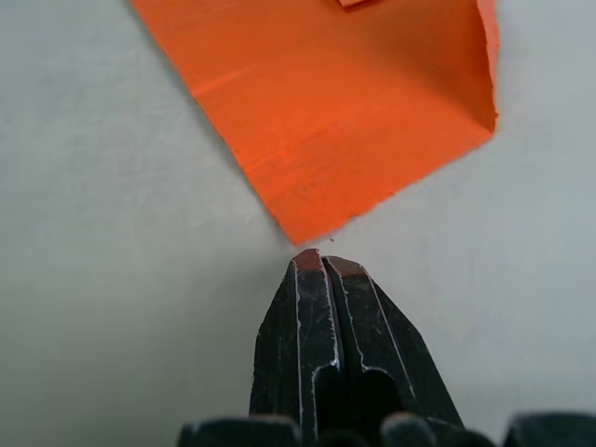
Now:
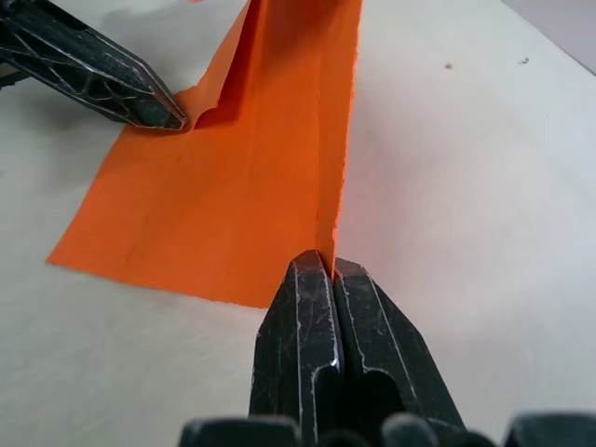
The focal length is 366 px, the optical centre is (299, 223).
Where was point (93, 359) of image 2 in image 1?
[167, 133]
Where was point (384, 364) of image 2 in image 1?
on the gripper
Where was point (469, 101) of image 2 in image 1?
out of view
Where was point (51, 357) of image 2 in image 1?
[131, 120]
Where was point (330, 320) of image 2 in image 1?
on the gripper
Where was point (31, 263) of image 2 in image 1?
[139, 45]
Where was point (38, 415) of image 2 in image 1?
[105, 161]
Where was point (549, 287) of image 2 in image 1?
out of view
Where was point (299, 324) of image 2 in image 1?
on the gripper
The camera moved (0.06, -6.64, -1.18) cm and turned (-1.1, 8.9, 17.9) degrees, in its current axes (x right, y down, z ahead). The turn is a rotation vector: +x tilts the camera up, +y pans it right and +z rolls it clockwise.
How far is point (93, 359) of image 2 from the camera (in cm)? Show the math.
In image 1: (167, 133)
Lens distortion: small
Without the rotation = (167, 133) rotated by (1.1, -8.9, -17.9) degrees = (74, 176)
Shift in y = 176 − 359 = -183 px
Pixels from centre = 176 − 223 = -47 px
Depth = (focal length × move down − pixels from centre × move ahead) ÷ shift = (366 × (-6.64) − (-47) × (-1.18)) ÷ (-183) = (-2430.24 − 55.46) ÷ (-183) = -2485.7 ÷ (-183) = 13.6 cm
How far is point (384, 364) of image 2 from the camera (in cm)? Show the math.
In image 1: it moves with the camera, so can't triangulate
Depth ≈ 6.0 cm
